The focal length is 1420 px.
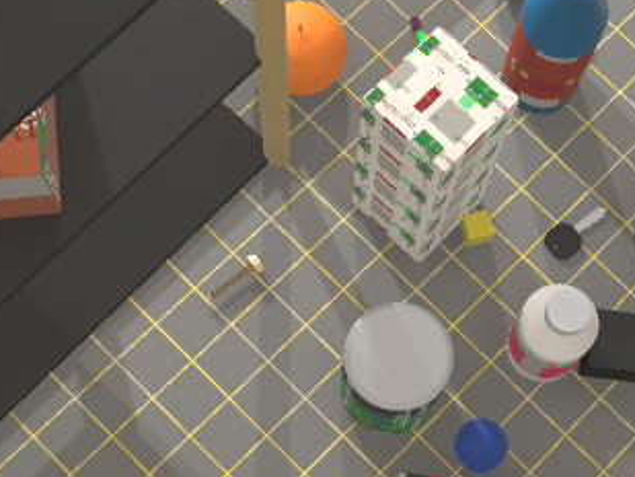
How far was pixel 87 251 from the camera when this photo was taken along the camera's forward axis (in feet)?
3.51

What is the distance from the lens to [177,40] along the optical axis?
3.008 feet

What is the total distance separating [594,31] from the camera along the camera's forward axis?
38.97 inches

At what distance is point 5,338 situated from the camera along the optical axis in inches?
41.38

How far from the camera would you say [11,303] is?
3.473 feet

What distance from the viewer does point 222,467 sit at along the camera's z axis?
40.64 inches

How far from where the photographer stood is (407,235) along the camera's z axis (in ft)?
3.42

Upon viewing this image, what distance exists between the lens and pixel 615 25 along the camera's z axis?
1137 mm

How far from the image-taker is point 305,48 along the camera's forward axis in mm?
1058
